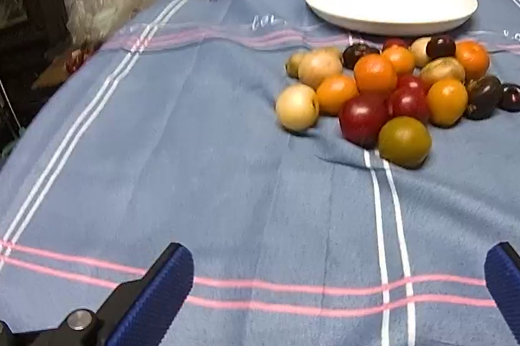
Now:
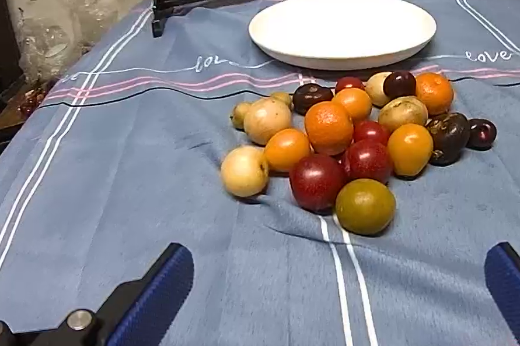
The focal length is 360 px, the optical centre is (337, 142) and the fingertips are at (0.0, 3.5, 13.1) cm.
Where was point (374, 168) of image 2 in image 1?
[414, 111]
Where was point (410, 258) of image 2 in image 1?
[442, 185]
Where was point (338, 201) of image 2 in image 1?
[381, 134]
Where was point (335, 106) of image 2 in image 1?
[382, 59]
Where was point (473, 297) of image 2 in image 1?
[496, 223]
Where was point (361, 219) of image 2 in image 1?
[400, 150]
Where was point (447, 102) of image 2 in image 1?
[483, 68]
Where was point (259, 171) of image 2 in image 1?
[311, 107]
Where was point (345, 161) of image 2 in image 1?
[389, 104]
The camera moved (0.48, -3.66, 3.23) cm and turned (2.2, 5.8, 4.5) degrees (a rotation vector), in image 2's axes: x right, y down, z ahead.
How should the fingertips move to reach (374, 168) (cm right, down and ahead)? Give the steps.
Same point in image 1: (414, 111)
Lens distortion: small
Without the rotation = (414, 111) rotated by (-2.2, -5.8, -4.5) degrees = (374, 121)
Disparity in y = 121 - 168 = -47 px
Pixels from centre = 121 - 142 = -21 px
Depth = (focal length * move down - pixels from centre * move ahead) / disparity = (360 * (-3.66) - (-21) * 3.23) / (-47) = (-1317.6 - (-67.83)) / (-47) = -1249.77 / (-47) = 26.6 cm
Right of the camera = (x - centre x) * depth / focal length = (374 - 337) * 26.6 / 360 = 2.7 cm
Down from the camera = (y - centre y) * depth / focal length = (168 - 142) * 26.6 / 360 = 1.9 cm
Offset = (right, down, depth) - fingertips = (2.7, 1.9, 26.6) - (0.0, 3.5, 13.1) = (2.7, -1.6, 13.5) cm
Between the fingers? no
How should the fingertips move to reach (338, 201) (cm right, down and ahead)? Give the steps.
Same point in image 1: (381, 134)
Lens distortion: small
Without the rotation = (381, 134) rotated by (-2.2, -5.8, -4.5) degrees = (344, 146)
Disparity in y = 146 - 201 = -55 px
Pixels from centre = 146 - 142 = 4 px
Depth = (focal length * move down - pixels from centre * move ahead) / disparity = (360 * (-3.66) - 4 * 3.23) / (-55) = (-1317.6 - 12.92) / (-55) = -1330.52 / (-55) = 24.2 cm
Right of the camera = (x - centre x) * depth / focal length = (338 - 337) * 24.2 / 360 = 0.1 cm
Down from the camera = (y - centre y) * depth / focal length = (201 - 142) * 24.2 / 360 = 4.0 cm
Offset = (right, down, depth) - fingertips = (0.1, 4.0, 24.2) - (0.0, 3.5, 13.1) = (0.1, 0.5, 11.1) cm
Between the fingers? no
